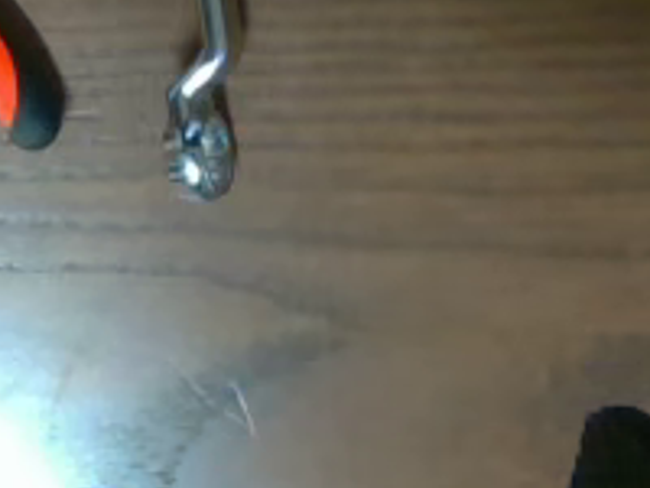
<question>Tell me how far into the scene pixel 235,437 sits, measured from the camera.</question>
<answer>Around 24.0 cm</answer>
<question>Tell me the distance between pixel 225,17 and pixel 401,24.</question>
<answer>Around 3.7 cm</answer>
<question>In this picture, how far from the camera is pixel 271,17?</question>
<answer>Around 22.2 cm</answer>
